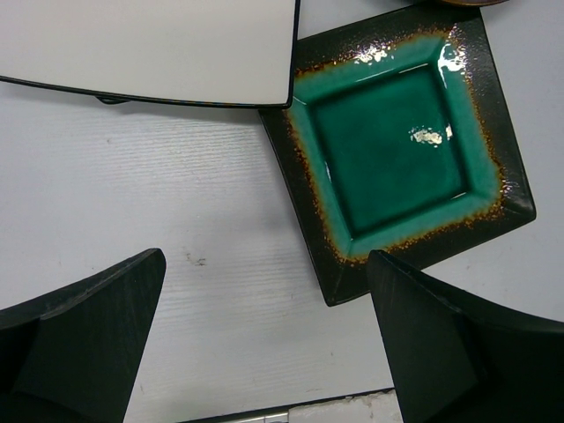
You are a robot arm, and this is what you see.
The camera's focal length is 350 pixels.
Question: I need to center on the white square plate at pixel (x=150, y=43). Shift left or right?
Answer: For the white square plate at pixel (x=150, y=43), it's left.

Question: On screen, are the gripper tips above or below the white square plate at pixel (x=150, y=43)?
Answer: The gripper tips appear below the white square plate at pixel (x=150, y=43) in the picture.

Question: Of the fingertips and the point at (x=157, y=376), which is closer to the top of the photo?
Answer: The fingertips are nearer the top of the photo than the point at (x=157, y=376).

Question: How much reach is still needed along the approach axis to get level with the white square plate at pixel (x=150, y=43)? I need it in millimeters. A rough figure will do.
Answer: Around 158 mm to go.

